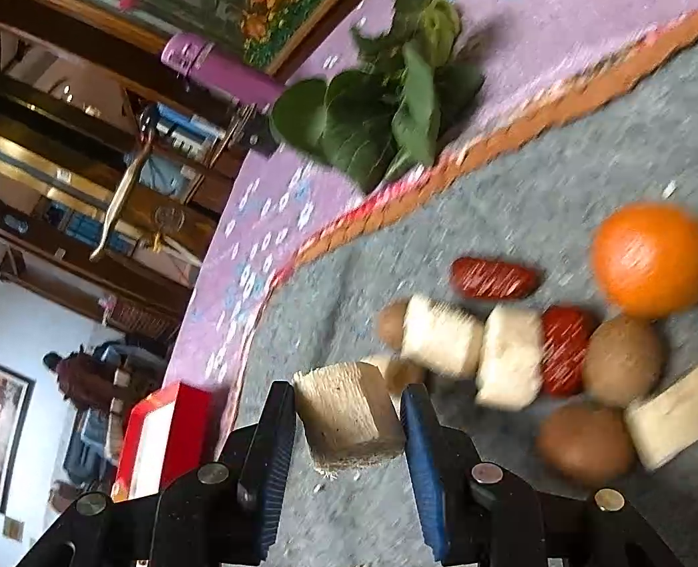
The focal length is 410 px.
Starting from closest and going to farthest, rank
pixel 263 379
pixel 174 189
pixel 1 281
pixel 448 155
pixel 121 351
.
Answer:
pixel 448 155 < pixel 263 379 < pixel 174 189 < pixel 121 351 < pixel 1 281

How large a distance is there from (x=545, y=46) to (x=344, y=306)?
0.18 metres

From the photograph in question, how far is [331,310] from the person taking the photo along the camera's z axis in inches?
9.16

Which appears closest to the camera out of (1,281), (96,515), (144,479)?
(96,515)

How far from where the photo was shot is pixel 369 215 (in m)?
0.24

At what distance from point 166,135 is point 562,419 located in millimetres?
2109

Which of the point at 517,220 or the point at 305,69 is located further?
the point at 305,69

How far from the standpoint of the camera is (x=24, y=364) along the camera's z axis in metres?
3.81

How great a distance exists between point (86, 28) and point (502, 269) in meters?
2.00

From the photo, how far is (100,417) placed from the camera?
2.86 meters

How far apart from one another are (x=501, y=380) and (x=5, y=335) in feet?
18.69

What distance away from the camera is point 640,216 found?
3.11 inches

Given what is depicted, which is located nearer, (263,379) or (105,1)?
(263,379)

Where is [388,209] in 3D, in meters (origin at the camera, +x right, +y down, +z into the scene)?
(0.022, -0.041, 0.222)

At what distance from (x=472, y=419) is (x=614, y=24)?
19.5 centimetres

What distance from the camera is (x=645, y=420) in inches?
2.79

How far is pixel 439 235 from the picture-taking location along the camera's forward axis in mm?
183

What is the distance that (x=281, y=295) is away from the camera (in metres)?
0.28

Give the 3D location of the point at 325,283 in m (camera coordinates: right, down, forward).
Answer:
(-0.014, 0.000, 0.247)

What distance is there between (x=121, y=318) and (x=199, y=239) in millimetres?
3568

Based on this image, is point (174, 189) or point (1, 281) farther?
point (1, 281)

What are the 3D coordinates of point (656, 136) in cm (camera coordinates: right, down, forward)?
(10.6, -5.1, 10.6)

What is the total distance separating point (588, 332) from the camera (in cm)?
9.9
